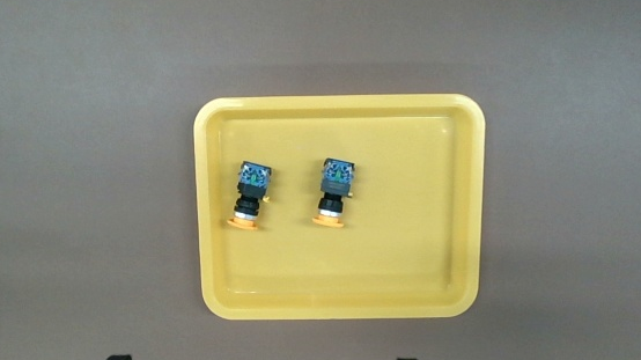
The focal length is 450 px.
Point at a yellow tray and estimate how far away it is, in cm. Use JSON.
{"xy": [403, 259], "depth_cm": 56.1}
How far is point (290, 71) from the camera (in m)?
0.532
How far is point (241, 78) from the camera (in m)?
0.534
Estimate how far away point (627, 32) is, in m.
0.517
